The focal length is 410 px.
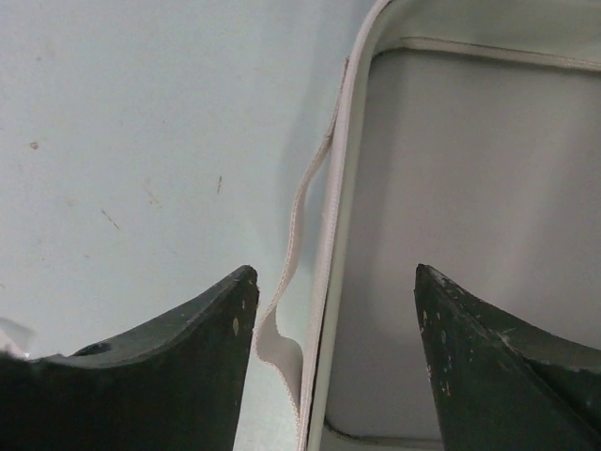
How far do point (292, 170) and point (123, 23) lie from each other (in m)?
0.117

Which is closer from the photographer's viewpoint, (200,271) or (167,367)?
(167,367)

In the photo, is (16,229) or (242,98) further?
(16,229)

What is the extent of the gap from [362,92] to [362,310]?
14.1cm

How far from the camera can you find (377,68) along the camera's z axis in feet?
0.716

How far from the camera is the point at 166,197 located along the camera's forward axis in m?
0.238

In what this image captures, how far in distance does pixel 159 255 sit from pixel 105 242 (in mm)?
31

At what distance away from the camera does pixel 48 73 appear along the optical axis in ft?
0.750

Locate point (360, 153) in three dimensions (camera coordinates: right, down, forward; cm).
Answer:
(3.4, -4.1, 22.7)

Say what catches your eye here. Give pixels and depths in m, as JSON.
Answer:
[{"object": "white strap", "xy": [296, 235], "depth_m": 0.237}]

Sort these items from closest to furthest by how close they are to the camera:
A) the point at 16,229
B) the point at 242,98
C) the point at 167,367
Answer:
the point at 167,367
the point at 242,98
the point at 16,229

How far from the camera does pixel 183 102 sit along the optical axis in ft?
0.746

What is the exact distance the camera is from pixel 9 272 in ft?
0.821

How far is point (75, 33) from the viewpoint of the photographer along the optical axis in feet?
0.734

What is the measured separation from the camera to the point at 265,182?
0.766 feet

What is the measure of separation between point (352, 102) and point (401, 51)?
93mm

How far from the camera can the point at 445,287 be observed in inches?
4.50

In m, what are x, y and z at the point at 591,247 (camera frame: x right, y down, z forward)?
(0.177, 0.013, 0.230)
